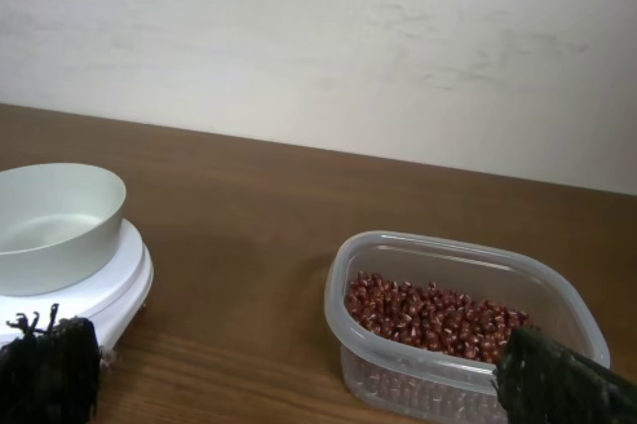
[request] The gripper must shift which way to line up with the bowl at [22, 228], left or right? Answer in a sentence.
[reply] Aligning the TCP with the bowl at [22, 228] requires a shift to the left.
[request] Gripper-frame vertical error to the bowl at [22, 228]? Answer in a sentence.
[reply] The TCP, moving up or down in the gripper's own frame to center on the bowl at [22, 228], needs to go 0.093 meters down.
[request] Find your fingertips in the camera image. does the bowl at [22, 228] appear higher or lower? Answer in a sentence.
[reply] The bowl at [22, 228] is higher in the camera image.
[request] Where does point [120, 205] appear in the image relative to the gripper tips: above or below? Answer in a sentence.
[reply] In the image, point [120, 205] is above the gripper tips.
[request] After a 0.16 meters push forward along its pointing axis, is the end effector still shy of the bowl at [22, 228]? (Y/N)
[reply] Y
